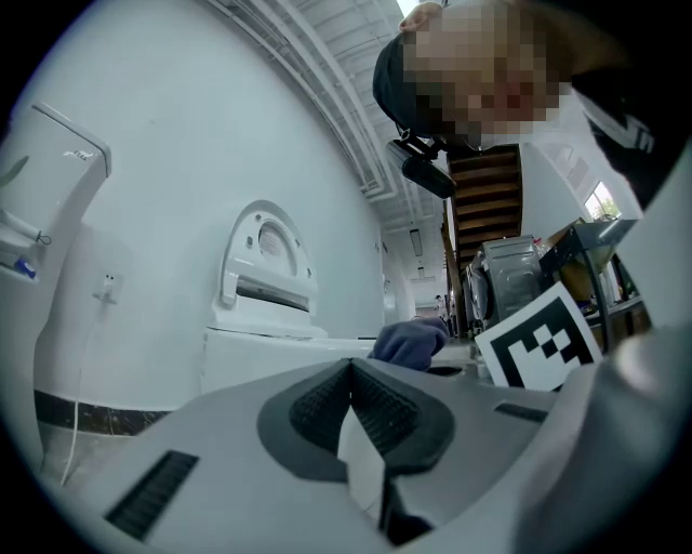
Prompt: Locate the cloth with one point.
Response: (409, 342)

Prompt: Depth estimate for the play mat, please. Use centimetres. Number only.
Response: not found

